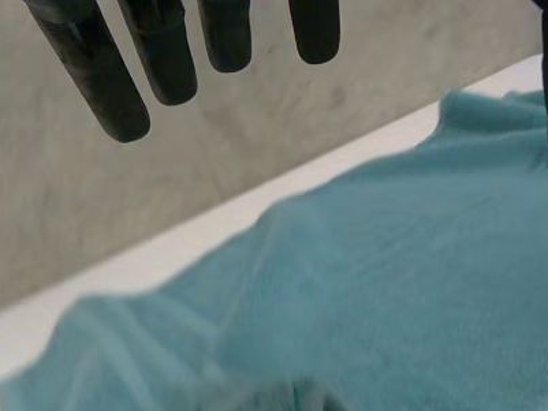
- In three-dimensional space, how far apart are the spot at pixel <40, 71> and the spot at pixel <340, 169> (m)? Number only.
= 0.382
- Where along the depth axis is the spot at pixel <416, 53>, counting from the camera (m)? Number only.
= 0.861
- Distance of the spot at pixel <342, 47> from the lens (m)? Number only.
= 0.804
